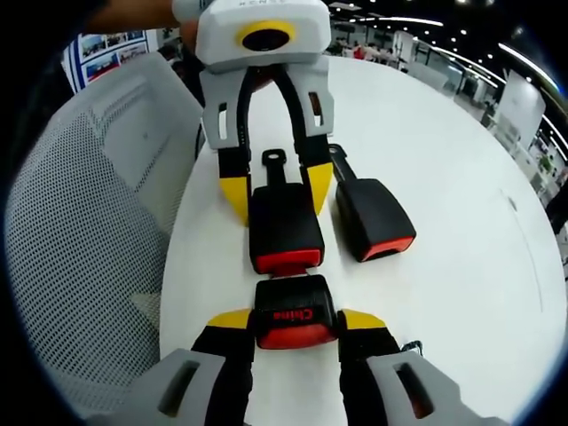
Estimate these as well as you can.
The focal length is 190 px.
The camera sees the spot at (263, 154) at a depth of 22 centimetres.
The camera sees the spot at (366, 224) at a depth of 14 centimetres.
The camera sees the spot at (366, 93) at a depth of 41 centimetres.
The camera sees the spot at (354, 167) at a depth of 22 centimetres.
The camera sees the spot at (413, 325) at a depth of 11 centimetres.
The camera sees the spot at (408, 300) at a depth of 13 centimetres.
